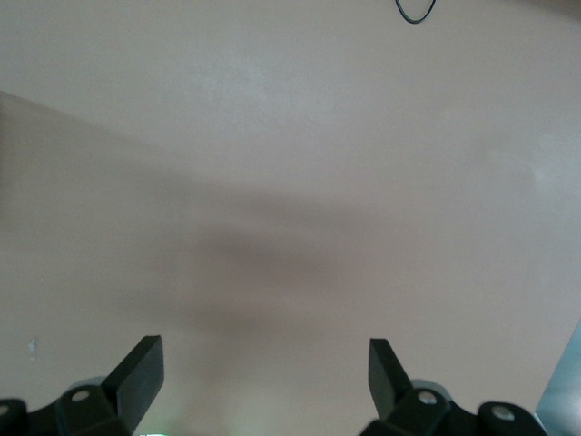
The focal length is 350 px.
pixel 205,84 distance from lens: 52.1 centimeters
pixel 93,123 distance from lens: 51.9 centimeters
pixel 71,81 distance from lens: 50.3 centimeters
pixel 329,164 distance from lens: 56.6 centimeters
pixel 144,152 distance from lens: 53.5 centimeters
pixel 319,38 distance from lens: 52.0 centimeters
